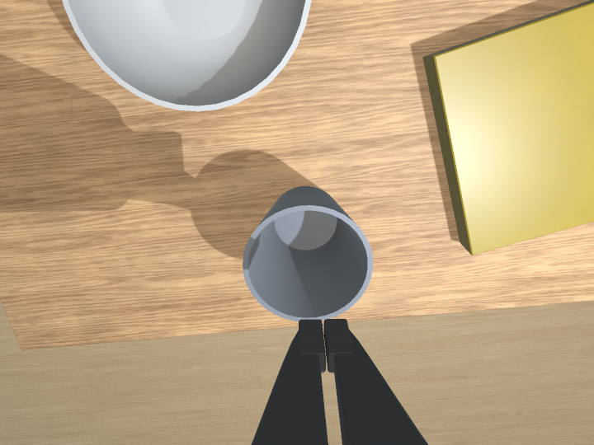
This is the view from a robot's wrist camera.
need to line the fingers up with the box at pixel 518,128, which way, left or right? right
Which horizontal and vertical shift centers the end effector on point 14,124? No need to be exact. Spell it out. left by twenty centimetres, up by eight centimetres
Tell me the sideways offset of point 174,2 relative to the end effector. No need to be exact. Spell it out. left by nine centimetres
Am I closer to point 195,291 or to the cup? the cup
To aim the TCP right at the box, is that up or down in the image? up
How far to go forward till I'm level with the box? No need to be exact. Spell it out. ten centimetres
